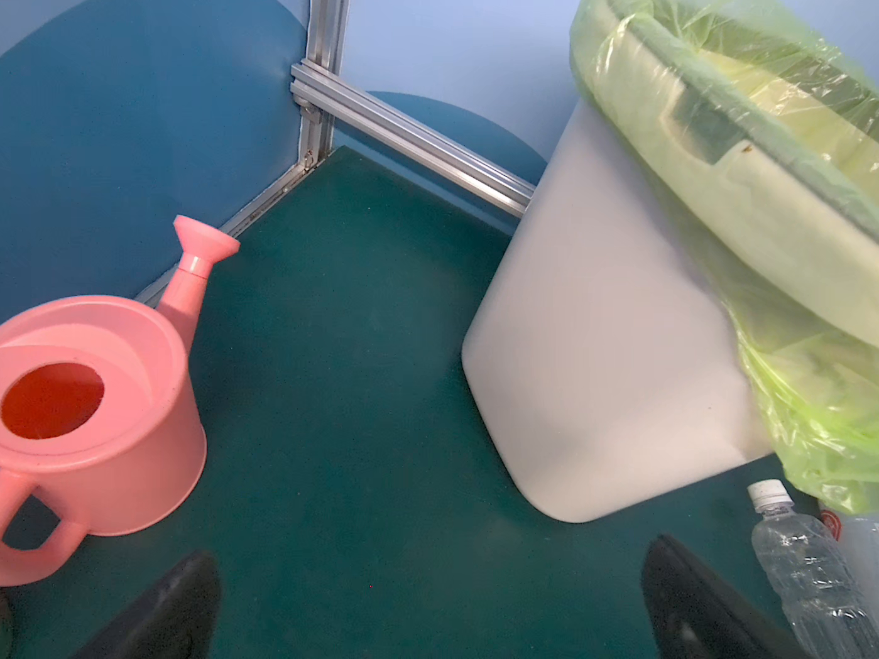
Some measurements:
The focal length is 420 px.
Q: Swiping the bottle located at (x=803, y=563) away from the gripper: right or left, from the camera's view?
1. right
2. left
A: 1. right
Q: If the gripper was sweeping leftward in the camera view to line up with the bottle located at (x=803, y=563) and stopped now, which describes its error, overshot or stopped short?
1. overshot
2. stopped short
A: 1. overshot
